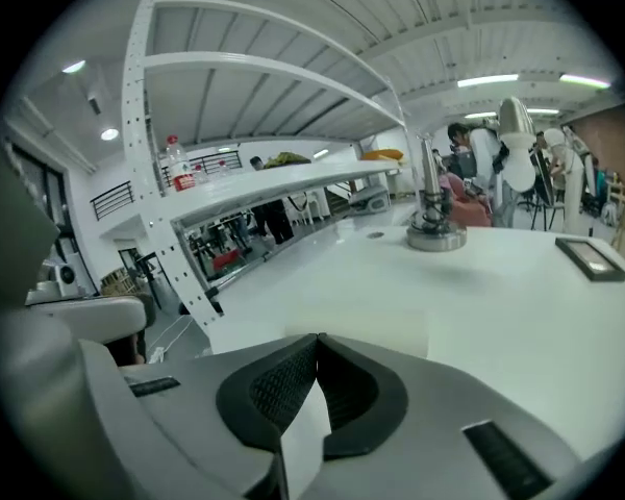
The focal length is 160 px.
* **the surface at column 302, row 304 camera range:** 26 cm
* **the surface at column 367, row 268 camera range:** 30 cm
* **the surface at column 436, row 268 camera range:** 23 cm
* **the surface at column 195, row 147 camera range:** 64 cm
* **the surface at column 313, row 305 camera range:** 25 cm
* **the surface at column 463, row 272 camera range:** 19 cm
